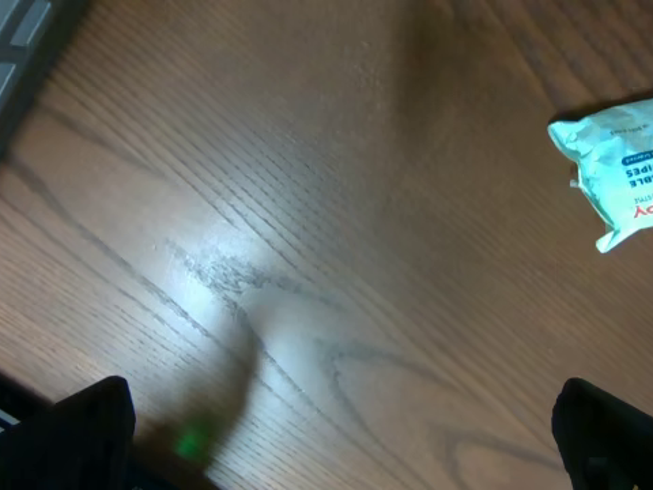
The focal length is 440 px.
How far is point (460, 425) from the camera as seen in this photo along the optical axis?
0.324 metres

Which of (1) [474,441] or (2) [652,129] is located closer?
(2) [652,129]

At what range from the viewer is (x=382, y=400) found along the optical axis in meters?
0.321

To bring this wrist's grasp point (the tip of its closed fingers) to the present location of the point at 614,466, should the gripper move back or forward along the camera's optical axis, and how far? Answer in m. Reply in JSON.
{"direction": "back", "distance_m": 0.020}

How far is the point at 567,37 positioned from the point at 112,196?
0.973 feet

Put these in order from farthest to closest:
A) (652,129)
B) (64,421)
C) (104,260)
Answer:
(104,260), (652,129), (64,421)

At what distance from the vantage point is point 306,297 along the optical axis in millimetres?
303

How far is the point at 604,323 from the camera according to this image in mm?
297

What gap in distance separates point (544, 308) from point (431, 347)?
0.267ft

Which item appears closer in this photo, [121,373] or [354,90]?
[354,90]

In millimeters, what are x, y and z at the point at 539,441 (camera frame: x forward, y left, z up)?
(324, -160, -148)

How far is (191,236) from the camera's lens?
29.5 centimetres

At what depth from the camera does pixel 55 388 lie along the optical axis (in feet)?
1.091

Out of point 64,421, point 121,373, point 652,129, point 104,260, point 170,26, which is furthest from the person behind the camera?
point 121,373

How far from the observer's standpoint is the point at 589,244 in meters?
0.283

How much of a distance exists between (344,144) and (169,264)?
14.2 centimetres

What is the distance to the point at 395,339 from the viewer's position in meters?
0.308

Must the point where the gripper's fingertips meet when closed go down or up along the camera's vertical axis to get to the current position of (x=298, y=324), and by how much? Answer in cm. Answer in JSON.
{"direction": "down", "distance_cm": 2.1}

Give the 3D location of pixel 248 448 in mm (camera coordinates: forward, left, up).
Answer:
(338, 60, -156)

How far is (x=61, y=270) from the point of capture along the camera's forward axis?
1.005 ft

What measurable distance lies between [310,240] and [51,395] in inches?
9.11

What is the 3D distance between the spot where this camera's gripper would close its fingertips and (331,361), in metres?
0.225

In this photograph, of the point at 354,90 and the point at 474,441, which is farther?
the point at 474,441

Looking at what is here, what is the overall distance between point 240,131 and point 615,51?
0.229 m

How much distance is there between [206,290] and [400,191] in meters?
0.147

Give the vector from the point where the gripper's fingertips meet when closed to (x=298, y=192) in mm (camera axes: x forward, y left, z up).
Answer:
(189, 20, 67)

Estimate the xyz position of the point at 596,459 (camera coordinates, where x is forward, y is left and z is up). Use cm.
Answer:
(7.9, -5.0, -4.0)
